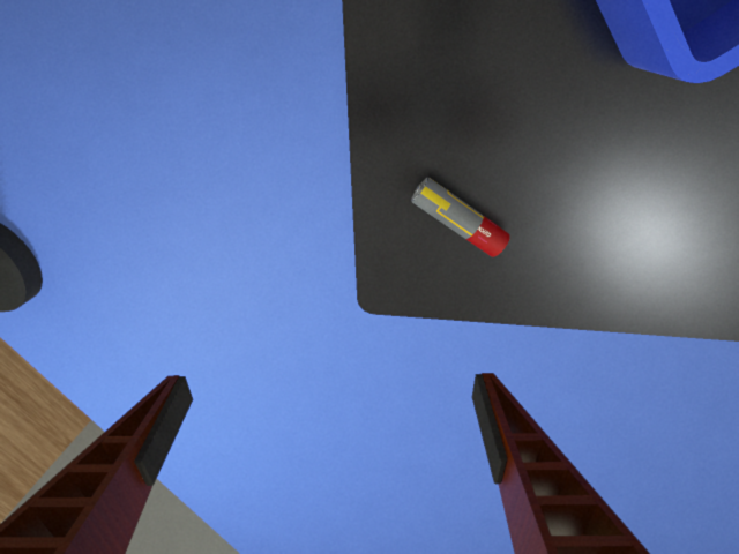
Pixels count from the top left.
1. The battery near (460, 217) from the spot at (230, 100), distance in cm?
16.0
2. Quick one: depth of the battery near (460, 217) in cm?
25.7
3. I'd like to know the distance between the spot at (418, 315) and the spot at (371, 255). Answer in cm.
6.2
